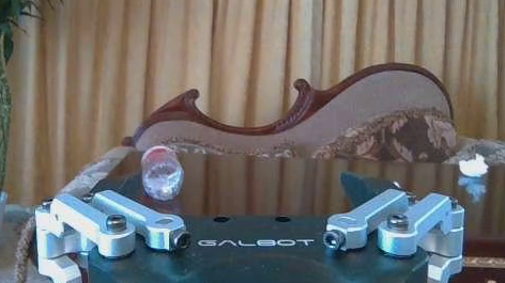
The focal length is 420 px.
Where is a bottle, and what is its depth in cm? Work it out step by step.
Position in the image: (161, 168)
Opposite edges: (141, 173), (183, 173)
Size in pixels = 183 − 141 = 42 px
Real size ≈ 6.4 cm
Distance = focal length × real size ÷ size in pixels = 420 × 6.4 ÷ 42 = 64.0 cm
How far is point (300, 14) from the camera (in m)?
2.683
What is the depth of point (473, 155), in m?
1.819
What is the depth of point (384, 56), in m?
2.716
